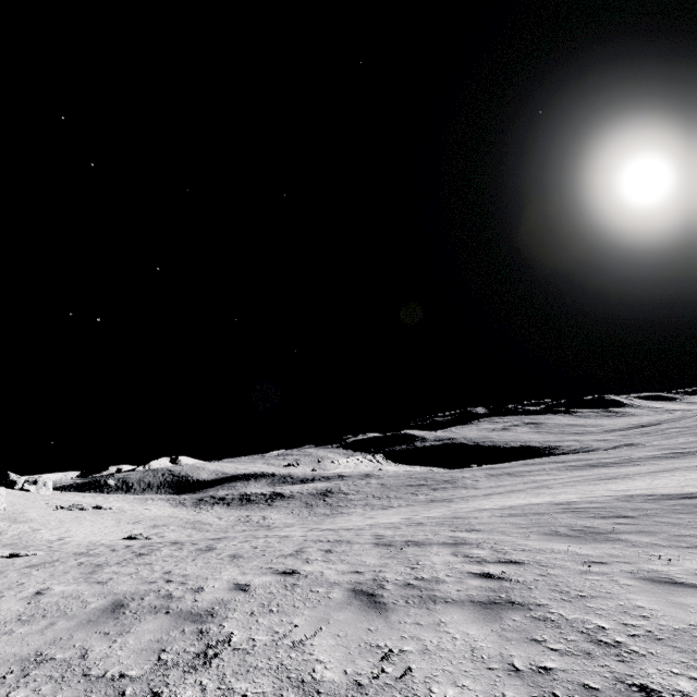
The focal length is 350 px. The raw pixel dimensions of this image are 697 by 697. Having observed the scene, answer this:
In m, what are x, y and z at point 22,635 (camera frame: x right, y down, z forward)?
(-4.54, 3.99, 4.85)

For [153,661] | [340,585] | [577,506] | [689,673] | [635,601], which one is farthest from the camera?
[577,506]

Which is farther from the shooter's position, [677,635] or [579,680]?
[677,635]

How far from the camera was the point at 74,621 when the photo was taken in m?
5.20

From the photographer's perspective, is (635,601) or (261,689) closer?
(261,689)

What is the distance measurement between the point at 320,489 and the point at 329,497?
7967 mm

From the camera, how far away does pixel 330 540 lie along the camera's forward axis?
10.8 meters

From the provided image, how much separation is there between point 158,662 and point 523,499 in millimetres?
19887

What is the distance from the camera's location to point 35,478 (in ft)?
179

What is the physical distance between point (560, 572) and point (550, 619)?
193cm

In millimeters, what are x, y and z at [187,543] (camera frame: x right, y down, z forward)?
(-6579, 8007, 14273)

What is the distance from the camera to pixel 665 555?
6.05 metres

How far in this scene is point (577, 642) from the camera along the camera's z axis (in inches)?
135

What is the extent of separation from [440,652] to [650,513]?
9.85 meters

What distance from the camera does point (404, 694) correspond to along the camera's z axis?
9.57 feet

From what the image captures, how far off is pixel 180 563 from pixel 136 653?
5.66 metres

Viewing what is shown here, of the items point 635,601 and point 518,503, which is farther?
point 518,503

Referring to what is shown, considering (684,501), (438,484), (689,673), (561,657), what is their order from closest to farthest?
1. (689,673)
2. (561,657)
3. (684,501)
4. (438,484)

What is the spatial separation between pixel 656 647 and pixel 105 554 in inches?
577

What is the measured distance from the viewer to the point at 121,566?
30.1 ft

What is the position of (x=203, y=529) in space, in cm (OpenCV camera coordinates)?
(-1391, 1735, 3334)

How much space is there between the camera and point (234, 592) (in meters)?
5.82

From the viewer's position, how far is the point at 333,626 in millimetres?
4266
